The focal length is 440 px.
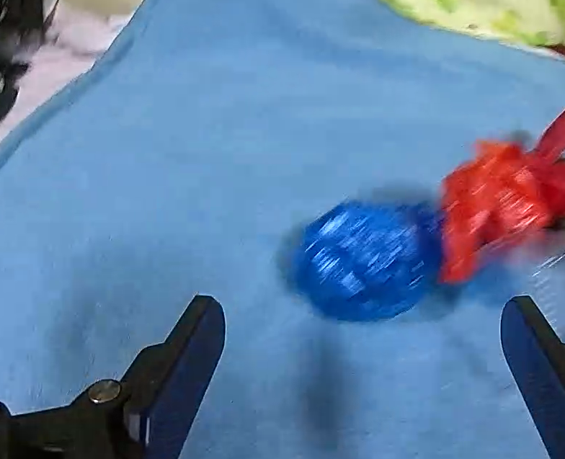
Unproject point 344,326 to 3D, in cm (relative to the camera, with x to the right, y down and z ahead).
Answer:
(3.4, 5.6, 25.0)

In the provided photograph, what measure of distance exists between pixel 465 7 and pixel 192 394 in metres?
0.824

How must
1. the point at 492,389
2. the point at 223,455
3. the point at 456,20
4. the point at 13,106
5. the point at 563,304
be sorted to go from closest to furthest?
the point at 223,455 < the point at 492,389 < the point at 563,304 < the point at 13,106 < the point at 456,20

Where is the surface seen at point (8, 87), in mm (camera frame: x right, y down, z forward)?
(-321, -147, 415)

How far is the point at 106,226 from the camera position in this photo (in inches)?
11.55

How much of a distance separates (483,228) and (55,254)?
26.5 centimetres

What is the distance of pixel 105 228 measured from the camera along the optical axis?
292 millimetres

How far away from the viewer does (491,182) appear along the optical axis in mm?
203

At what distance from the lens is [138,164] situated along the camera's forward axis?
34.0 centimetres

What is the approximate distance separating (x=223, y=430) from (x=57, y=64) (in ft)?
1.582

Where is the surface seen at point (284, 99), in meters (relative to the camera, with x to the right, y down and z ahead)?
(0.000, -0.124, 0.414)

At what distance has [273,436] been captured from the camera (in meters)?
0.204

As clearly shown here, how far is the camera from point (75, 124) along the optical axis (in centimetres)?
37.8

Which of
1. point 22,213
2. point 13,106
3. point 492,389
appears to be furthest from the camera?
point 13,106

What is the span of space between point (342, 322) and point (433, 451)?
0.091 metres

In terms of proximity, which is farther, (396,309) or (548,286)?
(548,286)

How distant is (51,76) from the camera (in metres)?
0.457

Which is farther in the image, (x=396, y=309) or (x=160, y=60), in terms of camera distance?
(x=160, y=60)

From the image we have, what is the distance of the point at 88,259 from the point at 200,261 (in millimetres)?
77

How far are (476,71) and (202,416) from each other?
0.497m

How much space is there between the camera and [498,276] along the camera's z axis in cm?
27.2

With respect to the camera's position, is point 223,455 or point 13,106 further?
point 13,106

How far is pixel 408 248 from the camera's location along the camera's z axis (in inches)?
8.89
